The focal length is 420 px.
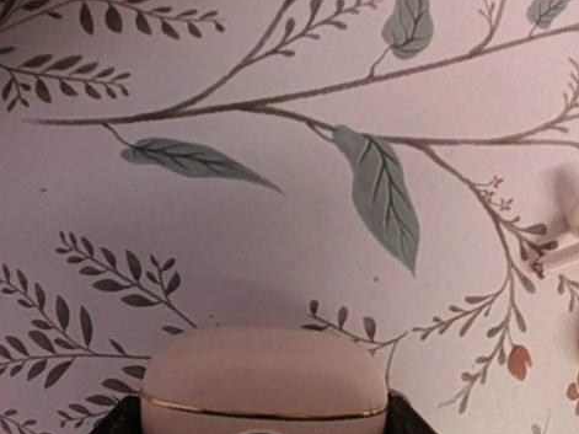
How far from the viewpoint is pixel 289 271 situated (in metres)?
0.10

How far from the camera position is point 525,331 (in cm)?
10.2

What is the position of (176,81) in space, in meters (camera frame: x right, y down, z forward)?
(-0.030, -0.036, 0.104)

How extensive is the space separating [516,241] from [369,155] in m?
0.05

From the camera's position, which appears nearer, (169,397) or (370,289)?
(169,397)

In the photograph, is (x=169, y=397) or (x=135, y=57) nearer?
(x=169, y=397)

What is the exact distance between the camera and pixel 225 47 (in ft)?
0.35

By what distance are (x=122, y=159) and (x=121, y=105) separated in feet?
0.05

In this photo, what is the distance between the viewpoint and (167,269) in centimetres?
9.9

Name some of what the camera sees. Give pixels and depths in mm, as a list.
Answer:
- table [241,199]: 102 mm
- charging case [263,365]: 79 mm

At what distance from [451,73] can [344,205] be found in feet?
0.16

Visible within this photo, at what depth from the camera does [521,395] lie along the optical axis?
0.328 feet

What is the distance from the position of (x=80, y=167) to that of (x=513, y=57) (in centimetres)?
12.9

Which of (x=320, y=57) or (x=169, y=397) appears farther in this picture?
(x=320, y=57)

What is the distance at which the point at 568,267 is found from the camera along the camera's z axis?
0.343ft

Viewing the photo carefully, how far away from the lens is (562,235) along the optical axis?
105 mm

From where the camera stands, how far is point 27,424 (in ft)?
0.30

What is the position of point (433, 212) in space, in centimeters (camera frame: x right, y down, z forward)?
(3.7, -0.1, 10.4)
